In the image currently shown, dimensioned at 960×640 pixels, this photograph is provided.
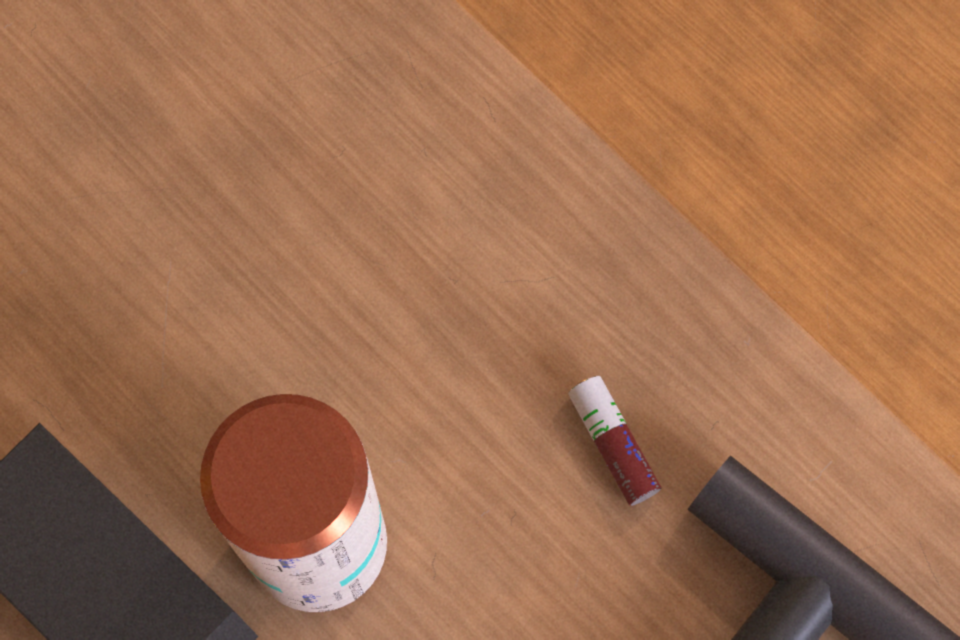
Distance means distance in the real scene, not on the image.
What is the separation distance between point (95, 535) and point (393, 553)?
0.401 feet

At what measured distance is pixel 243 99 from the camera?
752mm

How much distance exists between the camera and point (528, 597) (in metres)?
0.69

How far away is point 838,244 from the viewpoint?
66.51 inches

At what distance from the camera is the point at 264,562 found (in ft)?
1.90

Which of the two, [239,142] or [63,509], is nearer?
[63,509]

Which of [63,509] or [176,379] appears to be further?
[176,379]

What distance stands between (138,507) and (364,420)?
9.3cm

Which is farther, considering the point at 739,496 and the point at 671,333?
the point at 671,333

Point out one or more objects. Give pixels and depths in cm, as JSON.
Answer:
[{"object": "battery", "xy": [614, 440], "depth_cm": 69.7}]

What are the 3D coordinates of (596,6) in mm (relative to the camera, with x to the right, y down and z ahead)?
(112, -302, 1758)

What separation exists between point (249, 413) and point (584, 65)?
3.960 feet

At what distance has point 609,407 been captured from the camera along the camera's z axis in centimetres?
70.2

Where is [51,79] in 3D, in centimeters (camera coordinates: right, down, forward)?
(-17.7, -9.9, 75.5)

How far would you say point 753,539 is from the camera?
0.68 metres

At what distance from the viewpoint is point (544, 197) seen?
741mm

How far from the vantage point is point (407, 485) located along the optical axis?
2.319 ft

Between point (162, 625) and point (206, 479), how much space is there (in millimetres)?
76
